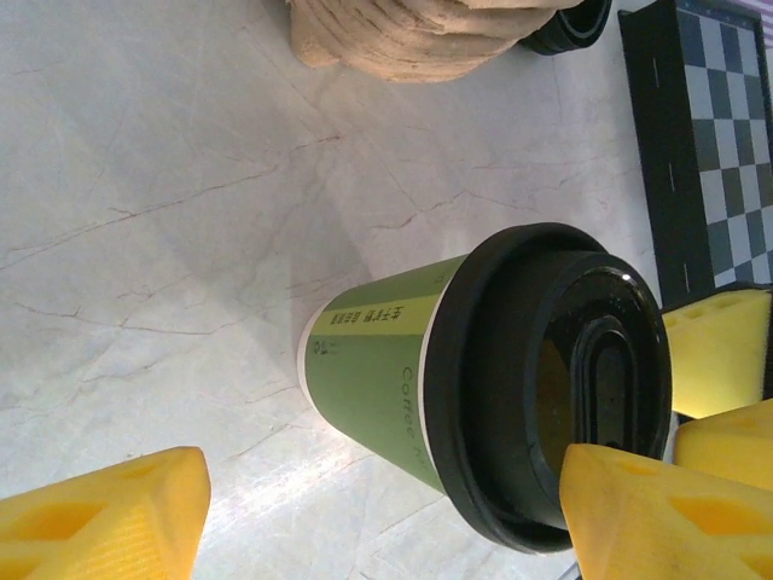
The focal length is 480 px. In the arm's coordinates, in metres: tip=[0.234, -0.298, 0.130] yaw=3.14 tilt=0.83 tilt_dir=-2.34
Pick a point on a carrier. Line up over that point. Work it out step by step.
Carrier: pixel (423, 36)
Where the gripper would land: (208, 409)
Offset right in the picture ≈ 0.041 m
Offset up in the picture ≈ 0.125 m
Picture right, in the arm's axes = (cos(yaw), sin(yaw)) = (cos(3.14), sin(3.14)) = (-1.000, 0.002)
Picture up, in the arm's axes = (-sin(yaw), cos(yaw)) = (-0.002, -1.000)
Move = offset right × picture right + offset up × picture up = 0.041 × (-1.000, 0.002) + 0.125 × (-0.002, -1.000) = (-0.041, -0.125) m
Target = tip + move = (0.234, -0.298) + (-0.041, -0.125) = (0.193, -0.423) m
Distance to move = √((-0.041)² + (-0.125)²) = 0.132 m
Lined up before moving (within 0.02 m)? 0.132 ≥ 0.02, so no
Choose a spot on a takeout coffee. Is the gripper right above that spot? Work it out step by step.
Takeout coffee: pixel (483, 387)
Where the gripper would land: (208, 409)
Offset right in the picture ≈ 0.024 m
Offset up in the picture ≈ 0.015 m
Picture right, in the arm's axes = (cos(yaw), sin(yaw)) = (cos(3.14), sin(3.14)) = (-1.000, 0.002)
Picture up, in the arm's axes = (-sin(yaw), cos(yaw)) = (-0.002, -1.000)
Move = offset right × picture right + offset up × picture up = 0.024 × (-1.000, 0.002) + 0.015 × (-0.002, -1.000) = (-0.024, -0.015) m
Target = tip + move = (0.234, -0.298) + (-0.024, -0.015) = (0.210, -0.313) m
Distance to move = √((-0.024)² + (-0.015)²) = 0.028 m
Lined up (within 0.02 m)? 0.028 ≥ 0.02, so no
